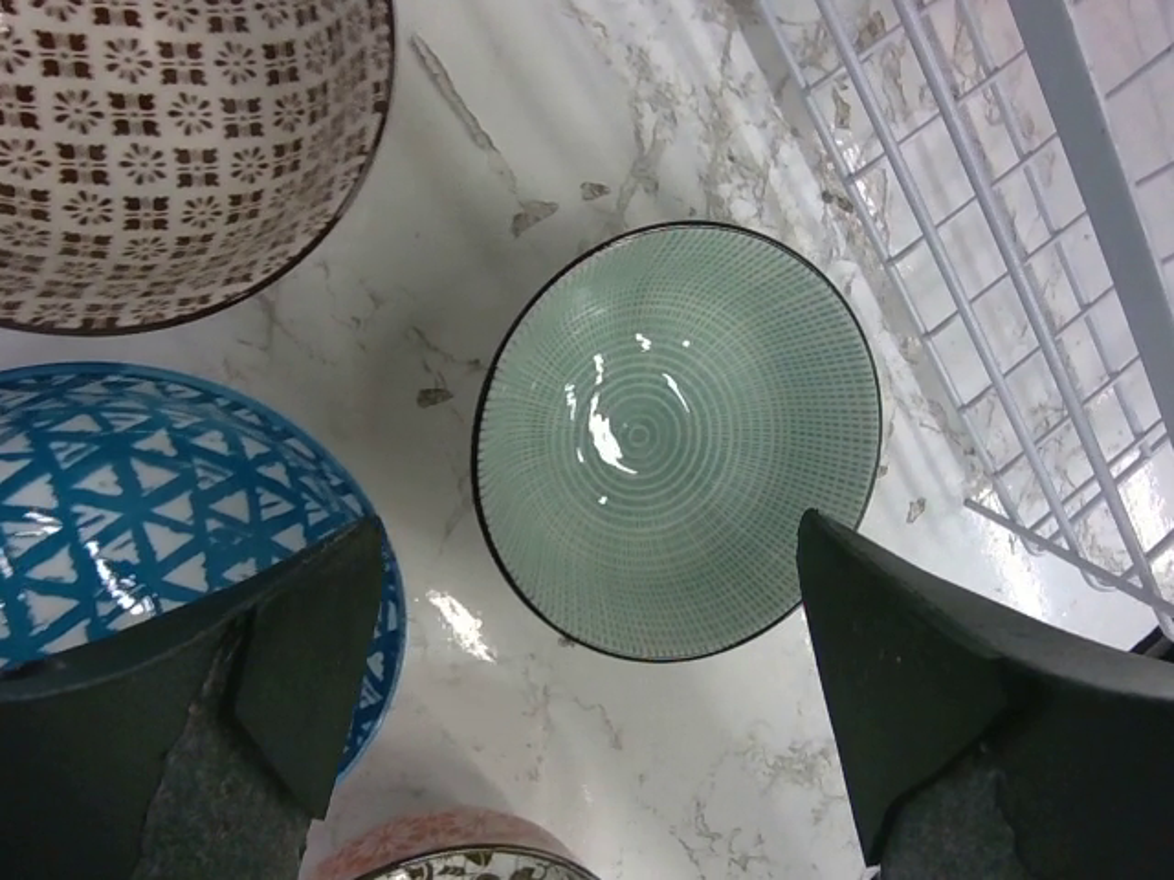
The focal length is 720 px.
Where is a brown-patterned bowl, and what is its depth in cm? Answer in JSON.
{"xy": [189, 142], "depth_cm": 17.6}
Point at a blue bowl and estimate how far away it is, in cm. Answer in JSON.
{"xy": [156, 486], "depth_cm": 18.7}
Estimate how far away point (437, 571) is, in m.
0.226
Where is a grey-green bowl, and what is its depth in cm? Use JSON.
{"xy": [683, 395], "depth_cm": 22.5}
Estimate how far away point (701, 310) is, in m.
0.207
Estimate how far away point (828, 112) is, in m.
0.238
